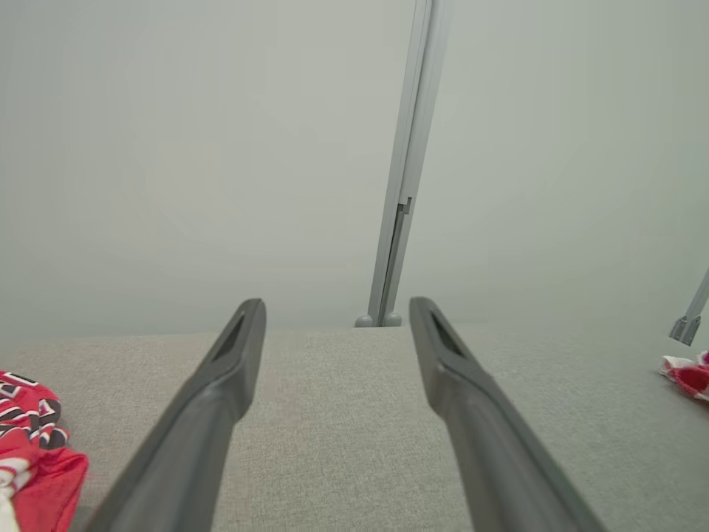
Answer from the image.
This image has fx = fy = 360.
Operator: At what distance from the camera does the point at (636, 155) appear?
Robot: 833 mm
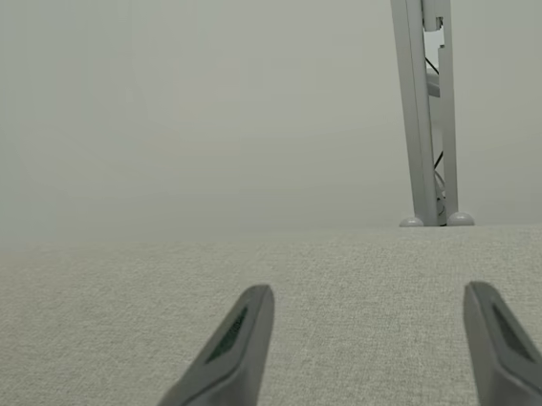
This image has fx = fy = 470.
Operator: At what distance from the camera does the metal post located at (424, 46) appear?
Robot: 586 mm
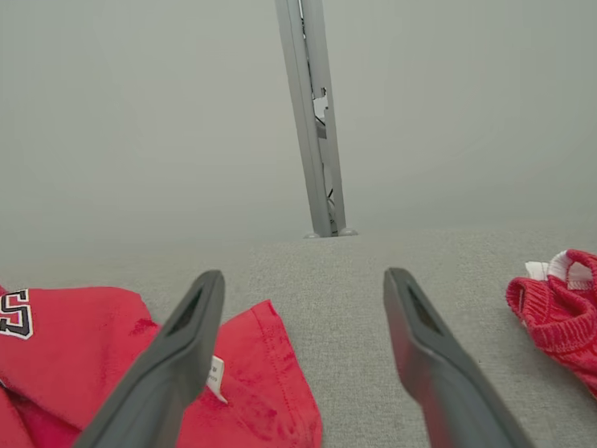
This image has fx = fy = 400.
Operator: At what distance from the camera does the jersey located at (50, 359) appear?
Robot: 255 mm
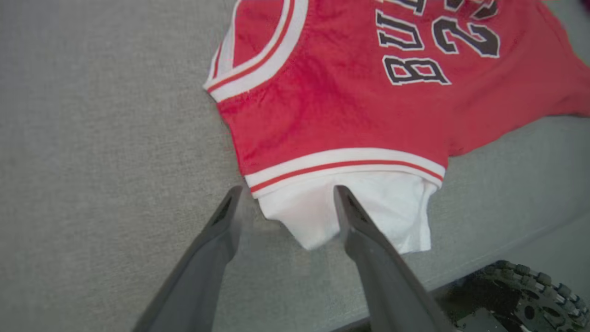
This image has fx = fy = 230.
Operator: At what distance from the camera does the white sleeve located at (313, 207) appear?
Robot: 151 mm
